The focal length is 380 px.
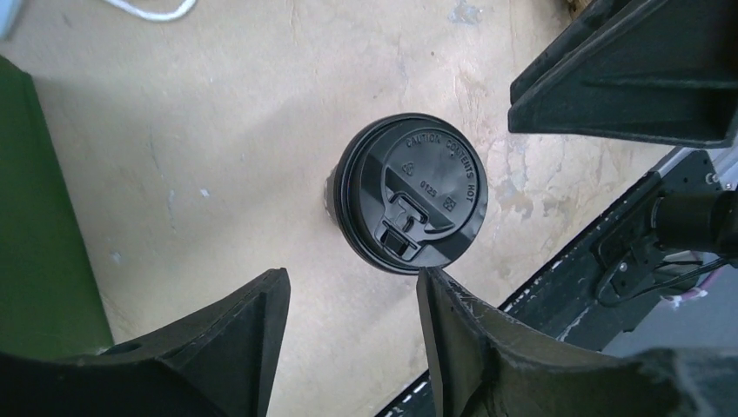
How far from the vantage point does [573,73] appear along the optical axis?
5.99 inches

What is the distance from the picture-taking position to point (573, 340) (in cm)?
37.8

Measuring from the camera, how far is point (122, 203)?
0.830ft

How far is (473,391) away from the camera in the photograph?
78 millimetres

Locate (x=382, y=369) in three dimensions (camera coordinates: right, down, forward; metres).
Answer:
(0.007, 0.136, 0.320)

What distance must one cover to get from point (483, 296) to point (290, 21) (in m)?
0.289

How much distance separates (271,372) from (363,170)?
100mm

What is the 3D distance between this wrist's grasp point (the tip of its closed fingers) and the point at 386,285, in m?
0.176

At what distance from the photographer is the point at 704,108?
5.64 inches

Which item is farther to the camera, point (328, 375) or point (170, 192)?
point (328, 375)

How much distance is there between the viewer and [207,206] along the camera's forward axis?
0.271 meters

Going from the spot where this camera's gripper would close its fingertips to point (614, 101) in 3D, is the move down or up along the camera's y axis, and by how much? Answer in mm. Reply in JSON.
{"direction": "up", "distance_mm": 71}

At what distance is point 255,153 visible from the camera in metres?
0.280

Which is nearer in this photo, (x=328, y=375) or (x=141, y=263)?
(x=141, y=263)

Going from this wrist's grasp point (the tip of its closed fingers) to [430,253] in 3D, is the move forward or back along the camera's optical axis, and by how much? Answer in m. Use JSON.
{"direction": "forward", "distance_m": 0.049}

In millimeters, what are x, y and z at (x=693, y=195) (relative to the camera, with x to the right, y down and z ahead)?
(324, -16, 376)

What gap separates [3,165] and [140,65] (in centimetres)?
11.1

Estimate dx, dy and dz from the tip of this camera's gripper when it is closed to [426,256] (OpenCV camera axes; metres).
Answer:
(0.035, -0.002, 0.047)

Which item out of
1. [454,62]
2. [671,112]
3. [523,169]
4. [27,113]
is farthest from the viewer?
[523,169]

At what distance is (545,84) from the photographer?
0.159 m

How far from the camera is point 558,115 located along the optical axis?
0.165 meters

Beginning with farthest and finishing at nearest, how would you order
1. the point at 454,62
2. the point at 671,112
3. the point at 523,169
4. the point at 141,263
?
the point at 523,169, the point at 454,62, the point at 141,263, the point at 671,112

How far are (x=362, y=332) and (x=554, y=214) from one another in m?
0.226

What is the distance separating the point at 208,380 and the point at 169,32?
0.876 ft

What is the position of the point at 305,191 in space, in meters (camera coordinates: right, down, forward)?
(-0.055, -0.016, 0.294)

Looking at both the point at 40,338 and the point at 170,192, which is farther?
the point at 170,192

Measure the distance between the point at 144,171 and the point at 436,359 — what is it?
0.776 ft
